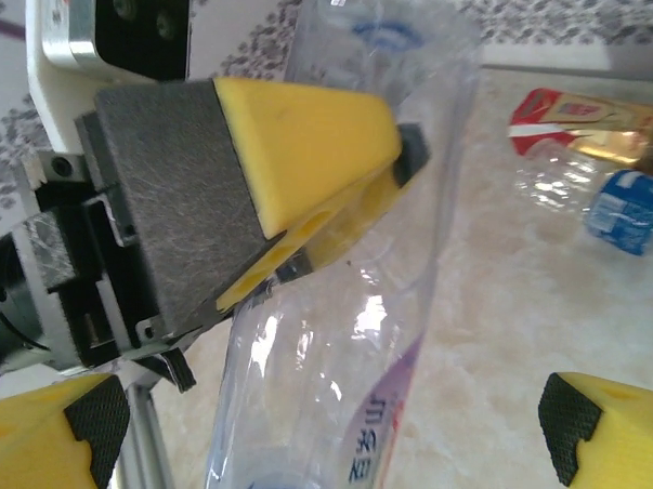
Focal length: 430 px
Would the red-labelled bottle located at (571,116) have a smaller row number than the blue-labelled bottle located at (632,210) in an image array where row 0 is the top?
a) no
b) yes
b

For the slowest grab of the blue-labelled bottle located at (632,210), should the gripper parked at the left or right edge of the picture be used?
a) left
b) right
a

If the image were mirrored left to right before planning, on which side, left or right, would the blue-labelled bottle located at (632,210) appear?
a) left
b) right
a

